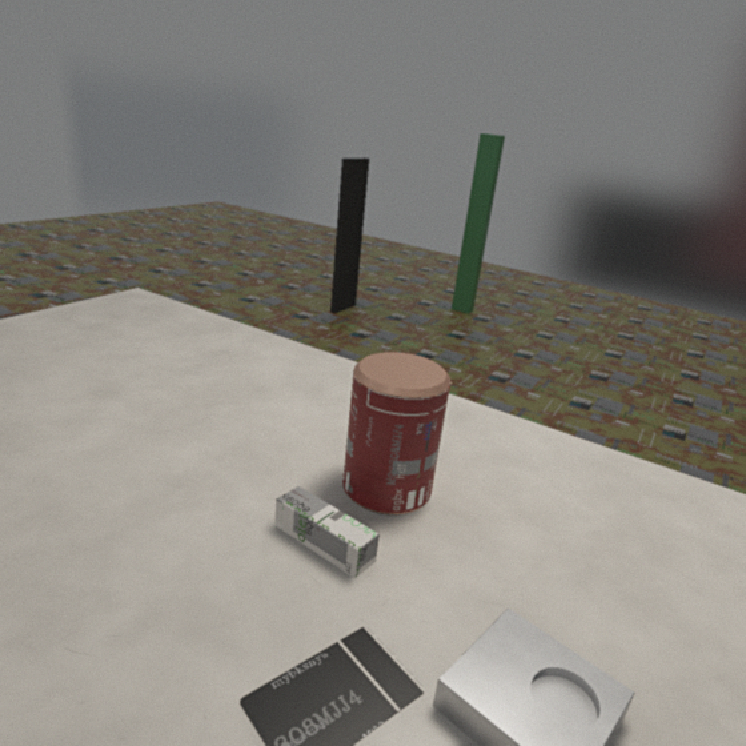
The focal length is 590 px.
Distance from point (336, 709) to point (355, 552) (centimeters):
10 centimetres
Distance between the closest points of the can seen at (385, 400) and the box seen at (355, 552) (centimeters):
4 centimetres
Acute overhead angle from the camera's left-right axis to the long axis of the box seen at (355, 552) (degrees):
38 deg
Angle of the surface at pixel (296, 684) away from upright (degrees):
90 deg
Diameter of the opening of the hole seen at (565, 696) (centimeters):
4 centimetres
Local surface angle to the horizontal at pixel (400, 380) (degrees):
0 deg
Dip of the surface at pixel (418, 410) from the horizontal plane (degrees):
90 deg
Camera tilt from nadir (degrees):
66 deg
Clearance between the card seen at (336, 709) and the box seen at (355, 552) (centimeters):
4 centimetres
